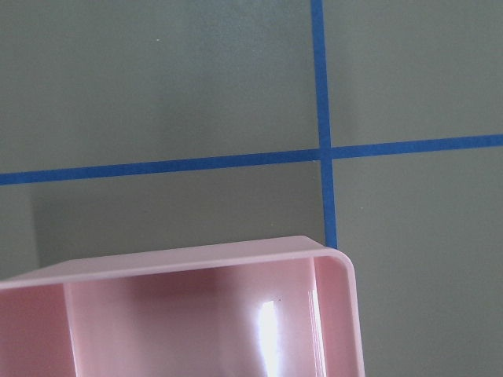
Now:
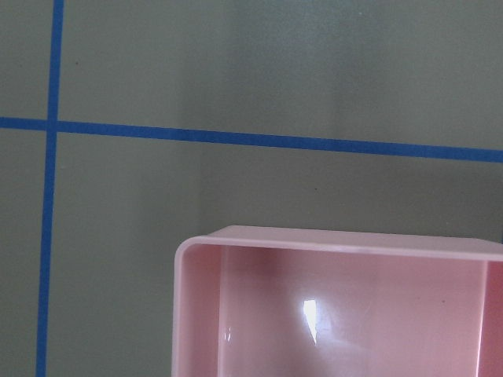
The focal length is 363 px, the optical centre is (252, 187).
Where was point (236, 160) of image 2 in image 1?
[65, 196]
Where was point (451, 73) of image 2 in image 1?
[250, 85]
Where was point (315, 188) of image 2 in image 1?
[144, 212]
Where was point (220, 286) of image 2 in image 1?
[68, 321]
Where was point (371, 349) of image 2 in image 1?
[222, 358]
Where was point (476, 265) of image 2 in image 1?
[304, 261]
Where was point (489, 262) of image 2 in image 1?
[314, 257]
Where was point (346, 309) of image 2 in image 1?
[192, 323]
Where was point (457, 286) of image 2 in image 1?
[290, 283]
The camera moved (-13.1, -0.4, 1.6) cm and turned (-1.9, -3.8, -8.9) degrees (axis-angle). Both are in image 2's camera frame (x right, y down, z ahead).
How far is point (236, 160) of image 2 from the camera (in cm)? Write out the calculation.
In image 1: (65, 196)
Lens distortion: small
With the camera's turn undone = (65, 196) rotated by (1.9, 3.8, 8.9) degrees = (96, 158)
Shift in x = 96 − 236 = -140 px
Pixels from centre = 96 − 252 = -156 px
Depth = (focal length × move right − pixels from centre × move ahead) ÷ shift = (363 × (-13.1) − (-156) × 1.6) ÷ (-140) = (-4755.3 − (-249.6)) ÷ (-140) = -4505.7 ÷ (-140) = 32.2 cm
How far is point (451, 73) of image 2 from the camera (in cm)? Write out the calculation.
In image 1: (250, 85)
Lens distortion: small
With the camera's turn undone = (250, 85) rotated by (1.9, 3.8, 8.9) degrees = (291, 74)
Shift in x = 291 − 451 = -160 px
Pixels from centre = 291 − 252 = 39 px
Depth = (focal length × move right − pixels from centre × move ahead) ÷ shift = (363 × (-13.1) − 39 × 1.6) ÷ (-160) = (-4755.3 − 62.4) ÷ (-160) = -4817.7 ÷ (-160) = 30.1 cm
